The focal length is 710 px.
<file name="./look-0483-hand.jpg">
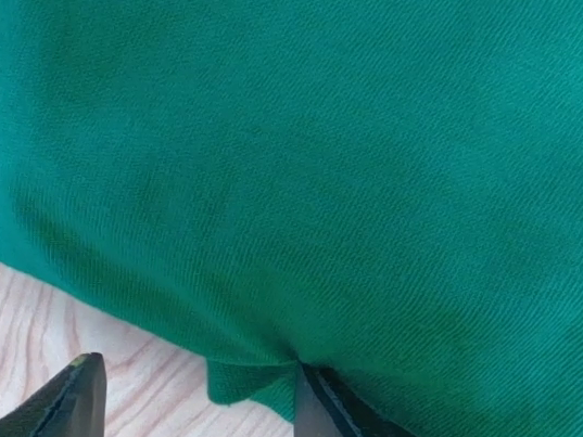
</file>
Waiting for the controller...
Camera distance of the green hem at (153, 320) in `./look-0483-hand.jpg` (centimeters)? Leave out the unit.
14.7

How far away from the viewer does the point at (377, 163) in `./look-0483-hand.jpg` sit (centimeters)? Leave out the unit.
12.4

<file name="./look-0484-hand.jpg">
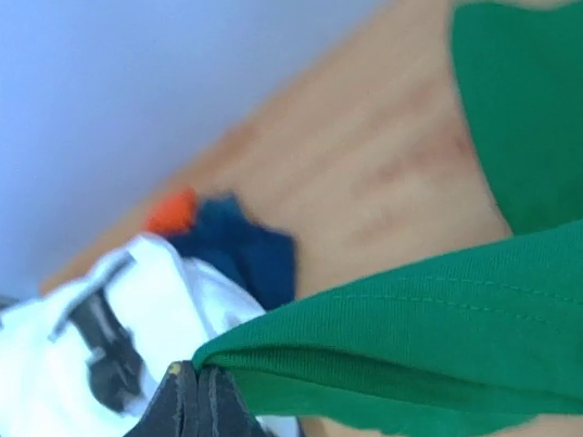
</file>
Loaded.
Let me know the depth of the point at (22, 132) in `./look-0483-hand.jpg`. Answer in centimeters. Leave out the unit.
13.5

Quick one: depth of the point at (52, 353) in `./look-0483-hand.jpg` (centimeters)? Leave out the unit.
16.6

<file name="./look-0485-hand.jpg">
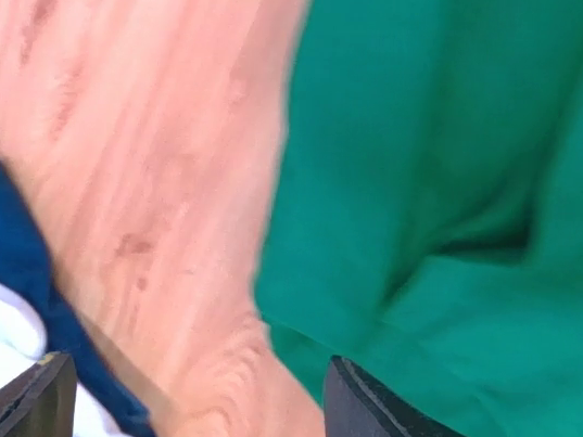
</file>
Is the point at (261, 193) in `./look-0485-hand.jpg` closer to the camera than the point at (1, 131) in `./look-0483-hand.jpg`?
No

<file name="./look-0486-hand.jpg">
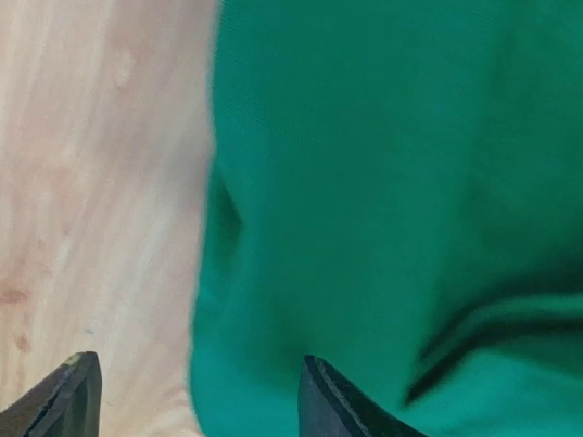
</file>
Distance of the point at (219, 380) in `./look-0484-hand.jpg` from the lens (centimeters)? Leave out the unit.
12.6

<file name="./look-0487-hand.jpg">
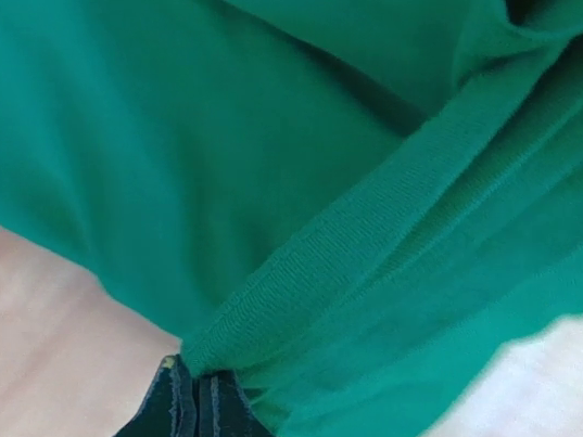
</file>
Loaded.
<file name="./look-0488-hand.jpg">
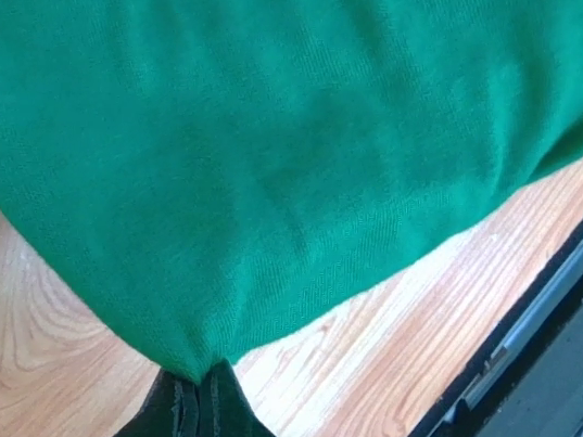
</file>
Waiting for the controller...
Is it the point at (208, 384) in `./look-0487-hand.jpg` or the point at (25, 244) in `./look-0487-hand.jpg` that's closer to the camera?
point at (208, 384) in `./look-0487-hand.jpg`

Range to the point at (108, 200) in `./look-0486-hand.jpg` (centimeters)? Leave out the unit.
20.6

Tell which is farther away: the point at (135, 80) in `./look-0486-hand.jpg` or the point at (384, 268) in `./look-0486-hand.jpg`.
point at (135, 80) in `./look-0486-hand.jpg`

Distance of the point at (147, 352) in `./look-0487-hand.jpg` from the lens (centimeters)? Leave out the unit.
24.0

